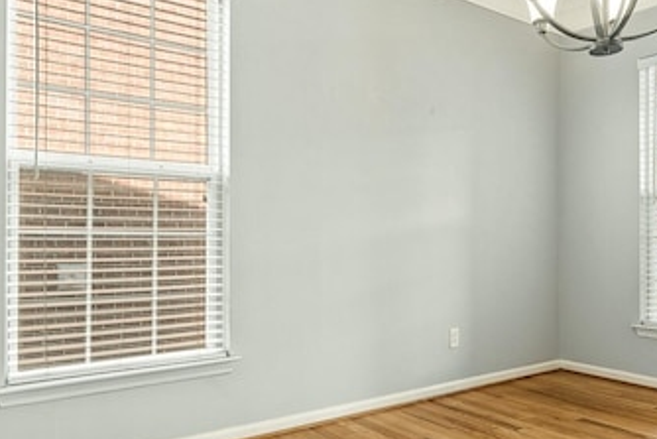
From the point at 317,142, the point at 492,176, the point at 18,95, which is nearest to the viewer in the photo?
the point at 18,95

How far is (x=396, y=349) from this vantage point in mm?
3511

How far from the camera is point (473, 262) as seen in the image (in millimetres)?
3918

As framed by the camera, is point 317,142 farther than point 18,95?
Yes

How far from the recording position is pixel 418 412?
11.1 feet

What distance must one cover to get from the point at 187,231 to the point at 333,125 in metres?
1.00

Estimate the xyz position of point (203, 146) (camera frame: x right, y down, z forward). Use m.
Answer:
(-0.58, -0.34, 2.87)

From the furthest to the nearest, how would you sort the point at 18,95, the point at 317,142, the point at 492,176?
the point at 492,176 → the point at 317,142 → the point at 18,95

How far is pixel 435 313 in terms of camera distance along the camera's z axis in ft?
12.2

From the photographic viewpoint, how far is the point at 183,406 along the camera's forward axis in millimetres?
2771

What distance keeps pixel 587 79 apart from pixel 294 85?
2422 mm

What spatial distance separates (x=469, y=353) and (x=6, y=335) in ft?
8.85

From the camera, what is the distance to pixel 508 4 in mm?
4102

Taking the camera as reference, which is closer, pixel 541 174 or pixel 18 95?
pixel 18 95

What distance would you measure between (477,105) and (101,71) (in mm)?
2400

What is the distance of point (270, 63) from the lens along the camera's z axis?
3041 mm

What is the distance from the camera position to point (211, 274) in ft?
9.47

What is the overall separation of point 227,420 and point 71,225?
1.16 m

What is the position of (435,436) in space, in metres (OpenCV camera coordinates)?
(0.55, 1.11, 2.95)

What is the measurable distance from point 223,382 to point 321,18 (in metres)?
1.96

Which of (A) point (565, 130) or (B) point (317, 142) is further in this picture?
(A) point (565, 130)

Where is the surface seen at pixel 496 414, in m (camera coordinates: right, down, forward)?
(0.97, 1.12, 3.30)

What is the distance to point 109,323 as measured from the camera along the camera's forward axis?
2.60m
